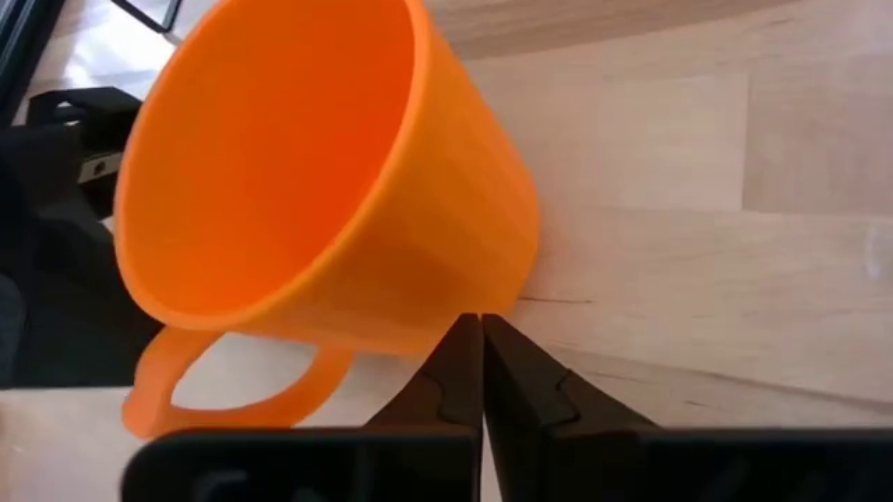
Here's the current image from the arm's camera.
The horizontal direction the handle at <154, 417> must move in the image to reach the orange mug at <327, 221> is right.
In image terms, the vertical direction the orange mug at <327, 221> must move to reach the handle at <154, 417> is down.
